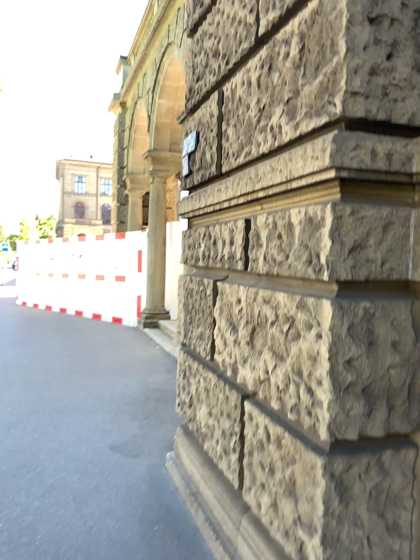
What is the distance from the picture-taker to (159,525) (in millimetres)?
2568

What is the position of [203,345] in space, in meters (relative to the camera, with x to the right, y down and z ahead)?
(-0.04, 0.39, 2.68)

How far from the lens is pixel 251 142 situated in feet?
6.80

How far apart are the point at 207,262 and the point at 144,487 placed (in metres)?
1.54

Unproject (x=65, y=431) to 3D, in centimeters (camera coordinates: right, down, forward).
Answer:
(-124, 130, 398)

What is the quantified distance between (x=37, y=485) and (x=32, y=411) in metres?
1.55

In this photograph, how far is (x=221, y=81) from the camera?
2.46 meters

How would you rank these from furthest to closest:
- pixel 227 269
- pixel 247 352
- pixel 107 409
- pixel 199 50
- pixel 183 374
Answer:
pixel 107 409 > pixel 183 374 > pixel 199 50 > pixel 227 269 > pixel 247 352

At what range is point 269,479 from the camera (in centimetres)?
184

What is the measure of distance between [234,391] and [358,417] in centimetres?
81

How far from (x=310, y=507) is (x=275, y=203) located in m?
1.14

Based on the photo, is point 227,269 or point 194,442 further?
point 194,442

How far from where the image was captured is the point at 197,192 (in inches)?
109

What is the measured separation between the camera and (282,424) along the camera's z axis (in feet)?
5.77

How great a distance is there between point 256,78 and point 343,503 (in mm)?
1707

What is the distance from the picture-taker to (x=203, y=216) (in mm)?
2633

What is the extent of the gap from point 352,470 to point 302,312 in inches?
21.4

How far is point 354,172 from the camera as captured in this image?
146 cm

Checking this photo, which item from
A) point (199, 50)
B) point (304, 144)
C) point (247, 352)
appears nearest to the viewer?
point (304, 144)

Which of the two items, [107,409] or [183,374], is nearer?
[183,374]

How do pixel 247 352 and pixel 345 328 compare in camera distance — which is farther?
pixel 247 352

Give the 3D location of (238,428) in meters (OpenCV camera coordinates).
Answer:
(0.13, 0.69, 2.15)

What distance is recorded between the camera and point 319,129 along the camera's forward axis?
1.55 m
